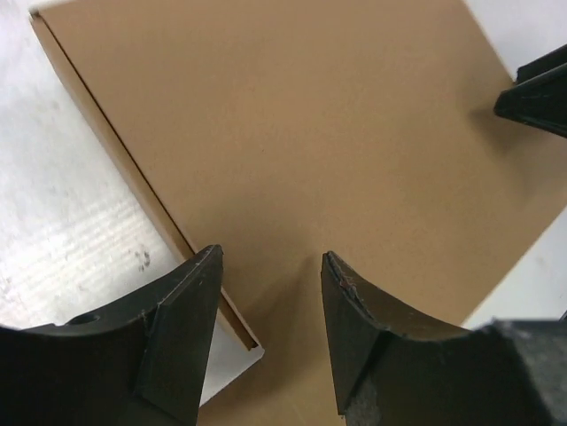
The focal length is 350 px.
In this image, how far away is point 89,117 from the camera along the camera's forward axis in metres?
0.153

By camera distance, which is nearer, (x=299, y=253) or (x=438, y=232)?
(x=299, y=253)

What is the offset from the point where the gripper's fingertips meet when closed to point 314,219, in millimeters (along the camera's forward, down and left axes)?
(24, -16, -21)

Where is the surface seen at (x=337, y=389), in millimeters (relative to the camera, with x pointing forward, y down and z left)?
(104, 52, -17)

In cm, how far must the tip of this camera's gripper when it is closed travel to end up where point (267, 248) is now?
1.5

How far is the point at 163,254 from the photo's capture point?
0.715 ft

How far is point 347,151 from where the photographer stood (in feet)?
0.612

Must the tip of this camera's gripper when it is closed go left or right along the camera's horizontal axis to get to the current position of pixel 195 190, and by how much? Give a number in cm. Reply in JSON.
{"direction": "left", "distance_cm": 3.4}

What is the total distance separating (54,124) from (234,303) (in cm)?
15.5

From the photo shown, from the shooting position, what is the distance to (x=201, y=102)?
166mm

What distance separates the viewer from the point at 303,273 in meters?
0.168

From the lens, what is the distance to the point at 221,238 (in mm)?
159

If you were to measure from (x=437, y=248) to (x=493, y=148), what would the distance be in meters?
0.082

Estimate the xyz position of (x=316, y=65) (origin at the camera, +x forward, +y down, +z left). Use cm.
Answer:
(19.0, -8.3, -1.9)

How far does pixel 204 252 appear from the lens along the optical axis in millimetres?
135

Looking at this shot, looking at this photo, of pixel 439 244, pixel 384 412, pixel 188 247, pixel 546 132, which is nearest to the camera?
pixel 384 412

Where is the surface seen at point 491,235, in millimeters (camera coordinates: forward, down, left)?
(207, 11, -126)

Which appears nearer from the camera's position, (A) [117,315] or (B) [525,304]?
(A) [117,315]

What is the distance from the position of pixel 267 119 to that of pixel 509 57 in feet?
1.077

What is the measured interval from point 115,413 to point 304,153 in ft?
0.458

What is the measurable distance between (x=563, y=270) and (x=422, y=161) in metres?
0.270

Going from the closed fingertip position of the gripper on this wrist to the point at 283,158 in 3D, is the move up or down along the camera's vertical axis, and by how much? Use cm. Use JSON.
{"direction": "up", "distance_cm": 4.6}

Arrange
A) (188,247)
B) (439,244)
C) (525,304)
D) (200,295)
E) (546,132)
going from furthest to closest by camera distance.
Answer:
(525,304) > (546,132) > (439,244) > (188,247) > (200,295)

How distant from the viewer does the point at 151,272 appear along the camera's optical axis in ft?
0.703

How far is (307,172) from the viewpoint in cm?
17.7

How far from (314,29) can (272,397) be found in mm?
192

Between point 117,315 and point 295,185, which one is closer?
point 117,315
